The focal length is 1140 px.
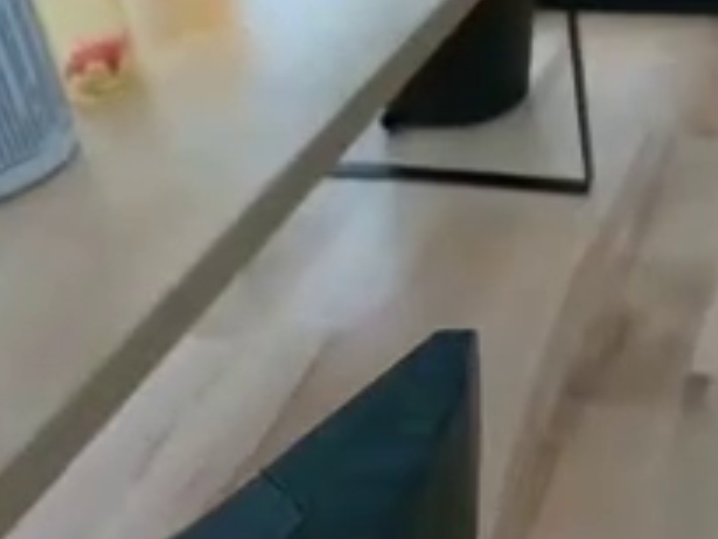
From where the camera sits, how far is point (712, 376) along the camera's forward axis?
40.5cm

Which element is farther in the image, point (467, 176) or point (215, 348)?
point (467, 176)

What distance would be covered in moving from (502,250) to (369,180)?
0.318 ft

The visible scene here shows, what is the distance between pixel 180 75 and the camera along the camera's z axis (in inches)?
13.49

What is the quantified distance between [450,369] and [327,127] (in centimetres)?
20.9

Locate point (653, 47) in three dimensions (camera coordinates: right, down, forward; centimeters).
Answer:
(17.0, -12.8, 63.3)

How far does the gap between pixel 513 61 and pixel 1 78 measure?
0.346 m

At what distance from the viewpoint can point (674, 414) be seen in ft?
1.286

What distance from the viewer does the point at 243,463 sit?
41.8cm

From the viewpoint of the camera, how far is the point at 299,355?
1.519ft

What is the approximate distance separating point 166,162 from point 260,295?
21.1 centimetres

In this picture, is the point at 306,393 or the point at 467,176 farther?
the point at 467,176

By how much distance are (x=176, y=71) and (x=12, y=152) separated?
70 mm

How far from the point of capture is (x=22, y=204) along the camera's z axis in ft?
0.956

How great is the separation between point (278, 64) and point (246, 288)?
187 mm

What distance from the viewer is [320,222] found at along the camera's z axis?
544mm

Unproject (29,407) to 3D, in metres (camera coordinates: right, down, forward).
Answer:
(-0.060, 0.025, 0.224)

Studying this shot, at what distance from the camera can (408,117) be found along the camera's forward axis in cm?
59.9

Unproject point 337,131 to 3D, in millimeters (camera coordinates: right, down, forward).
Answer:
(-5, -37, 305)

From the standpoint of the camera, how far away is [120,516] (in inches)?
16.08
